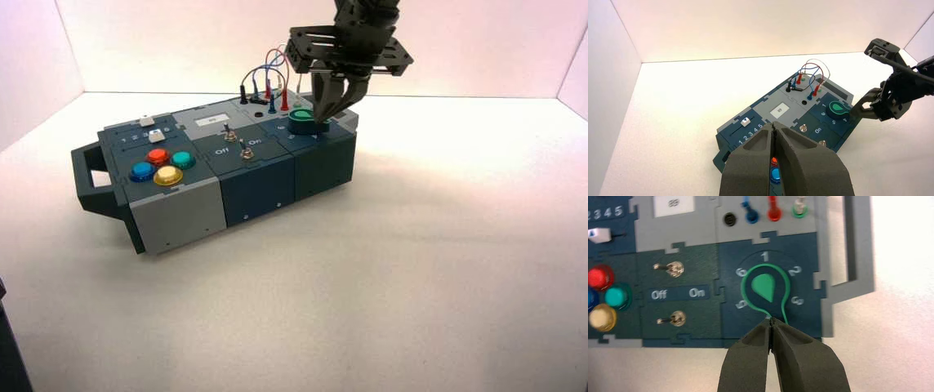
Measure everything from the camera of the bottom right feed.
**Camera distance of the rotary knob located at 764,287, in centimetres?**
Seen from the camera, the rotary knob located at 764,287 lies at a depth of 14.7 centimetres.

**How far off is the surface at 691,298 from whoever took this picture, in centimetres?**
The surface at 691,298 appears at a camera distance of 18.3 centimetres.

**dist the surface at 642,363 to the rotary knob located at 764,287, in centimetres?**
distance from the surface at 642,363 to the rotary knob located at 764,287 is roughly 28.7 centimetres

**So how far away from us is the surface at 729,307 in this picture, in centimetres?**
Measured from the camera, the surface at 729,307 is 17.5 centimetres away.

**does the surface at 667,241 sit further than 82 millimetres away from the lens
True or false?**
true

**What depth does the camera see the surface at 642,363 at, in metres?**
From the lens, the surface at 642,363 is about 0.298 metres away.

